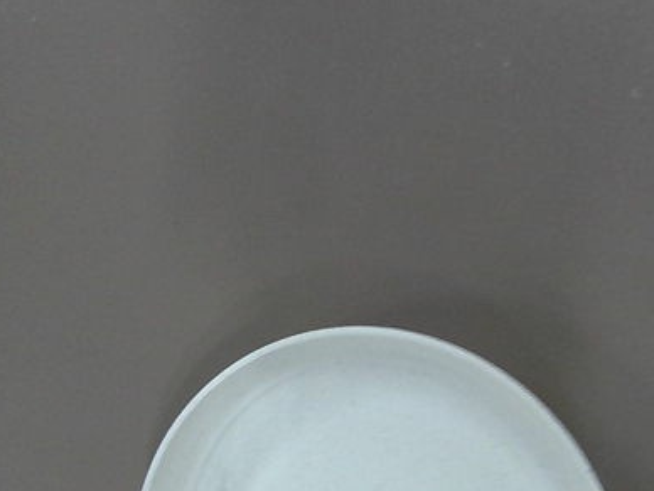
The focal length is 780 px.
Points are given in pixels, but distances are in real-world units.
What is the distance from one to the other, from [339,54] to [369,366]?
0.13 metres

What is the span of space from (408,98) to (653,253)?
4.63 inches

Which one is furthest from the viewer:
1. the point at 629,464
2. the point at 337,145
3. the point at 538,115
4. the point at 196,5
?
the point at 196,5

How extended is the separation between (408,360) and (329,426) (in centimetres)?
4.8

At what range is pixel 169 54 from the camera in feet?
1.19

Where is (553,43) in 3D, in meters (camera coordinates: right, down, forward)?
(0.091, -0.081, 0.314)

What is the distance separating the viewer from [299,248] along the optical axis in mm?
339

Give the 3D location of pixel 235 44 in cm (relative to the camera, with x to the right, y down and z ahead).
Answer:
(-4.0, -8.8, 35.4)

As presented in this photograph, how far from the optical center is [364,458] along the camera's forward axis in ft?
1.05

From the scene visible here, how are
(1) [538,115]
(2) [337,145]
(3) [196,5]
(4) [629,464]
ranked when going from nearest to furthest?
(4) [629,464] → (1) [538,115] → (2) [337,145] → (3) [196,5]

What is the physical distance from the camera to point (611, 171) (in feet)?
1.00

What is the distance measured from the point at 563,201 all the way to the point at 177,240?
0.17 meters

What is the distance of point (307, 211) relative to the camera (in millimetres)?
339

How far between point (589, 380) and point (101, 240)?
0.736 ft

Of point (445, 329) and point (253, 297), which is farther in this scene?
point (253, 297)

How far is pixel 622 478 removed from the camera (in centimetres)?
29.4

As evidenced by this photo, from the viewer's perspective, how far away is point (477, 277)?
1.036 feet

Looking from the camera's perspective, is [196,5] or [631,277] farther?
[196,5]

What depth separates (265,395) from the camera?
32.4cm

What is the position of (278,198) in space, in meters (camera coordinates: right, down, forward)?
(-0.021, -0.020, 0.344)

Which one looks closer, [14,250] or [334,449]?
[334,449]

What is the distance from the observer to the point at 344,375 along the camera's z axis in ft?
1.04

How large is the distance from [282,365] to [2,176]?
6.76 inches
